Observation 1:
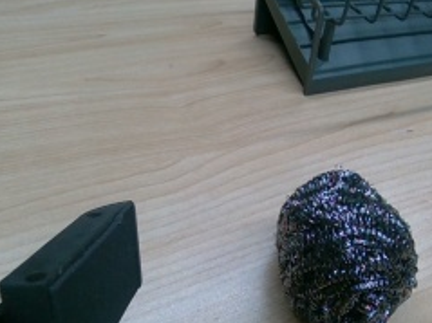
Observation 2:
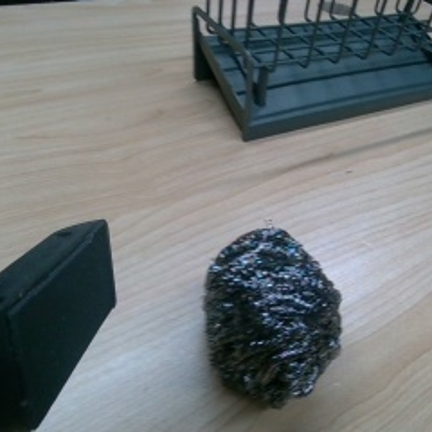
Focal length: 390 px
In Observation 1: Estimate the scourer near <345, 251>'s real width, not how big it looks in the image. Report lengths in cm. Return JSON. {"result_cm": 5.7}
